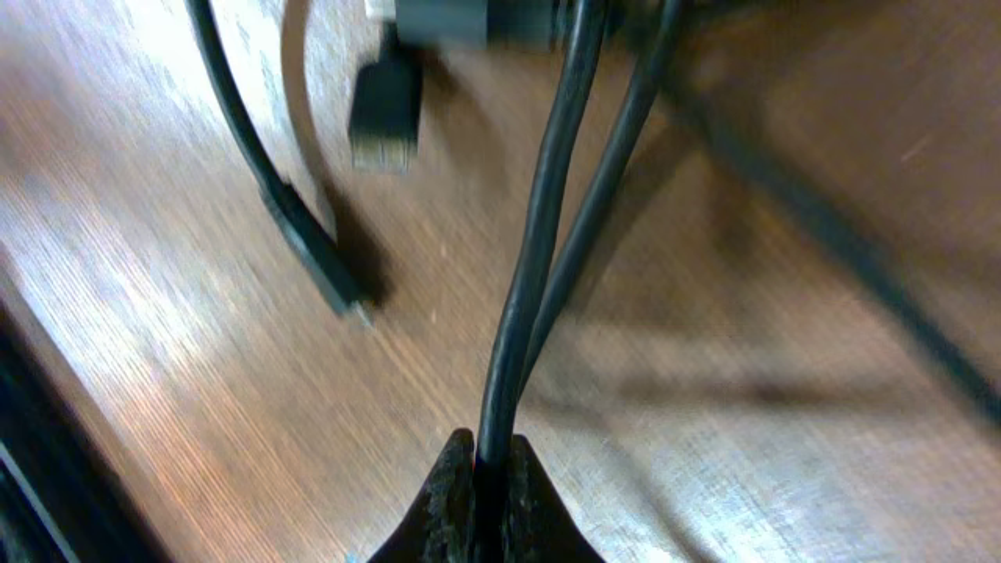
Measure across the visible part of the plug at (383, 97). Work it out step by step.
Real size: about 1.5 cm
Edge pixels: (354, 95), (420, 101)
Apparent size = sqrt((420 - 354)^2 + (101 - 95)^2) = 66 px
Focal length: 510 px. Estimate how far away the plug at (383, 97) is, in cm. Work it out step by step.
Distance from the camera = focal length * real size / apparent size = 510 * 1.5 / 66 = 11.6 cm
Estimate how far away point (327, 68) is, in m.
0.133
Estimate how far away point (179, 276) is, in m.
0.167
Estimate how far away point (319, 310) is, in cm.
14.8
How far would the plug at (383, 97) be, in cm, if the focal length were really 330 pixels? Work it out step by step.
Distance from the camera = focal length * real size / apparent size = 330 * 1.5 / 66 = 7.5 cm
